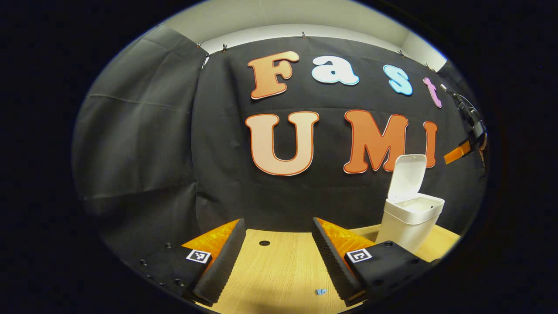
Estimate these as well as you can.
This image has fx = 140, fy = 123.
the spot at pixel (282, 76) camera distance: 23.3 inches
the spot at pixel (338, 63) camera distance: 20.1 inches
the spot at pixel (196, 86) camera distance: 23.0 inches
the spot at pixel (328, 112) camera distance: 21.9 inches
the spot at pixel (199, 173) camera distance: 22.6 inches
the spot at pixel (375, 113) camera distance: 19.8 inches
